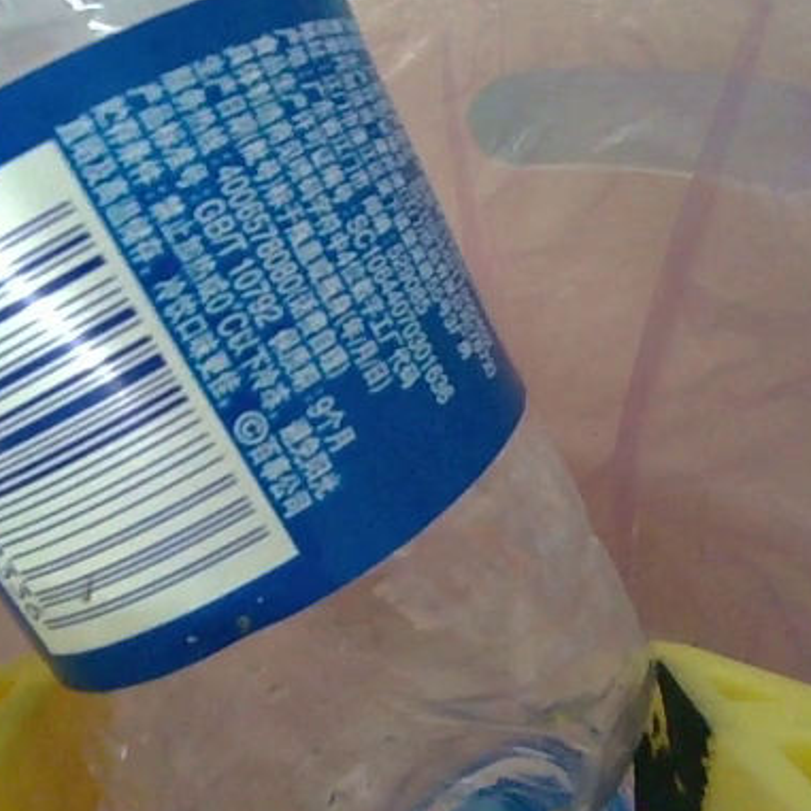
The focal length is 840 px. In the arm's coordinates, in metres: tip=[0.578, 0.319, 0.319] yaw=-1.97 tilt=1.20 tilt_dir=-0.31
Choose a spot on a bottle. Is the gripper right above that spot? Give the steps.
Bottle: at (211, 354)
Going straight down, the gripper lands at: (363, 693)
Offset right in the image ≈ -0.002 m
Offset up in the image ≈ 0.010 m
Image right, in the arm's axes = (cos(yaw), sin(yaw)) = (cos(-1.97), sin(-1.97)) = (-0.389, -0.921)
Image up, in the arm's axes = (-sin(yaw), cos(yaw)) = (0.921, -0.389)
Move = offset right * image right + offset up * image up = -0.002 * (-0.389, -0.921) + 0.010 * (0.921, -0.389) = (0.010, -0.002) m
Goal = tip + move = (0.578, 0.319) + (0.010, -0.002) = (0.588, 0.317) m
Distance to move = sqrt(0.010^2 + (-0.002)^2) = 0.010 m
Lined up (within 0.02 m)? 0.010 < 0.02, so yes
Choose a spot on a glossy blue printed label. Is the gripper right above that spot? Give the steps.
Glossy blue printed label: at (318, 184)
Going straight down, the gripper lands at: (363, 693)
Offset right in the image ≈ 0.008 m (measured in the arm's xy plane; from this camera angle, the point appears left of the landing spot)
Offset up in the image ≈ 0.023 m
Image right, in the arm's axes = (cos(yaw), sin(yaw)) = (cos(-1.97), sin(-1.97)) = (-0.389, -0.921)
Image up, in the arm's axes = (-sin(yaw), cos(yaw)) = (0.921, -0.389)
Move = offset right * image right + offset up * image up = 0.008 * (-0.389, -0.921) + 0.023 * (0.921, -0.389) = (0.018, -0.016) m
Goal = tip + move = (0.578, 0.319) + (0.018, -0.016) = (0.596, 0.303) m
Distance to move = sqrt(0.018^2 + (-0.016)^2) = 0.024 m
Lined up (within 0.02 m)? 0.024 >= 0.02, so no
